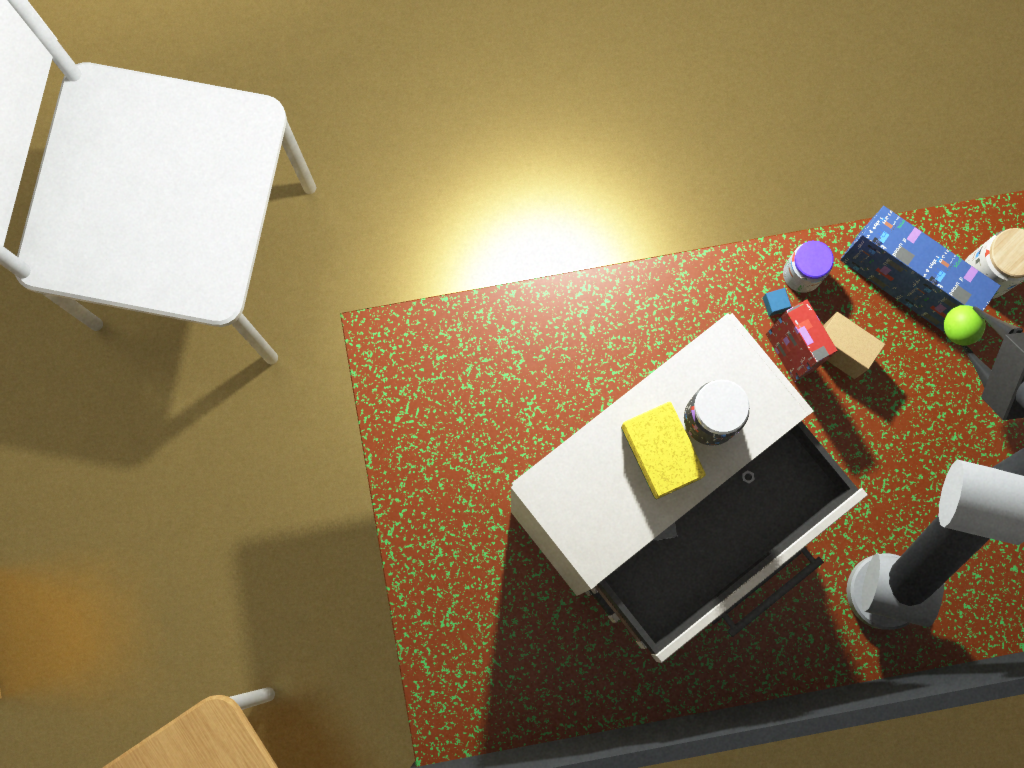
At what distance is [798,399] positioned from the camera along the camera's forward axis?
1918mm

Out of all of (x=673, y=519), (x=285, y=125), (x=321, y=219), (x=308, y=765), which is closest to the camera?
(x=673, y=519)

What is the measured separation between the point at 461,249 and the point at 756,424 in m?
1.256

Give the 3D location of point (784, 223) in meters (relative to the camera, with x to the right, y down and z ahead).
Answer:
(0.585, -0.345, 3.050)

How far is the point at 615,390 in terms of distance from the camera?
2.344m

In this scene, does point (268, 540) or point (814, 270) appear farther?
point (268, 540)

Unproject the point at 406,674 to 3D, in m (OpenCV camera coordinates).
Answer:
(-0.168, 0.464, 2.267)

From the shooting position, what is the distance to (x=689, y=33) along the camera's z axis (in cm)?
312.2

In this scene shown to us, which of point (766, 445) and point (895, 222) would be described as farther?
point (895, 222)

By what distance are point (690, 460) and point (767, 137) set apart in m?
1.407

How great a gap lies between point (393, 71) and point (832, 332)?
4.233 ft

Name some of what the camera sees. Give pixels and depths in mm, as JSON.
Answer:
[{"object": "jar", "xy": [716, 412], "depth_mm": 1807}, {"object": "cube", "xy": [776, 302], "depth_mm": 2335}]

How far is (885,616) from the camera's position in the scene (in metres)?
2.169

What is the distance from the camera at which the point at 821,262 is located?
2.278 metres

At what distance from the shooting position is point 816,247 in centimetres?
228.2

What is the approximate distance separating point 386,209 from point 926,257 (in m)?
1.252

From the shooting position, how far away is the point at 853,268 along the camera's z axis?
2.374 meters

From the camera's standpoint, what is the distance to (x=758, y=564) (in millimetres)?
1905
